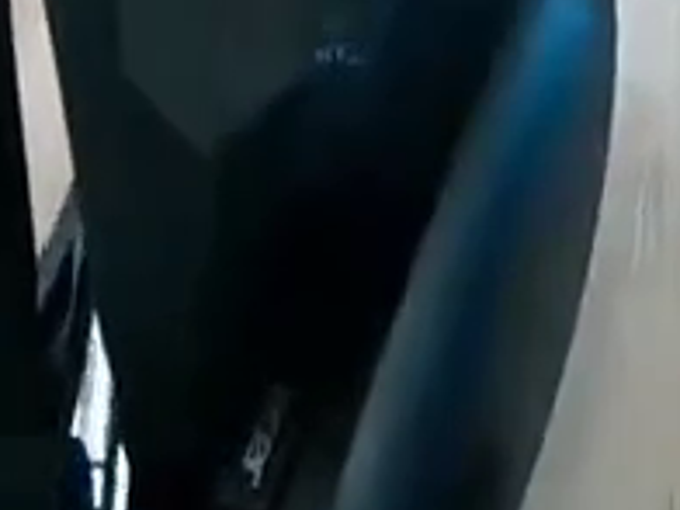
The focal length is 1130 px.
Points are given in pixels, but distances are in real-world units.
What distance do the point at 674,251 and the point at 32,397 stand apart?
77 mm

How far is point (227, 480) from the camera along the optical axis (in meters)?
0.100

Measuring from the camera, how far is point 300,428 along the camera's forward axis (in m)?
0.100

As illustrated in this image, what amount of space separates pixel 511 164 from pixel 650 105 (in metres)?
0.051

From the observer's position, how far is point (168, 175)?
0.291 ft

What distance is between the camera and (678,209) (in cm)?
13.9

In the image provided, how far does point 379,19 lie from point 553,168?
0.077ft

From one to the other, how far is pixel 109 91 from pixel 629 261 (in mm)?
76

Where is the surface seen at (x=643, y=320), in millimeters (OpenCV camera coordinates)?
(36, 8, 134)

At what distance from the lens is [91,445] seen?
0.102 metres

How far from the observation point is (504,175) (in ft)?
0.341

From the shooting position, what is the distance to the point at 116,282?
94 millimetres

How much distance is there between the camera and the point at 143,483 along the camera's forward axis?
100mm

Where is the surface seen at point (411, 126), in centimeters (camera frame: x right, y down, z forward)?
(0.7, -1.2, 11.0)

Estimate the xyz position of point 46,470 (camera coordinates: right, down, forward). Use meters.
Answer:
(-0.024, 0.018, 0.092)

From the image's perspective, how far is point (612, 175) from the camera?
0.145 m
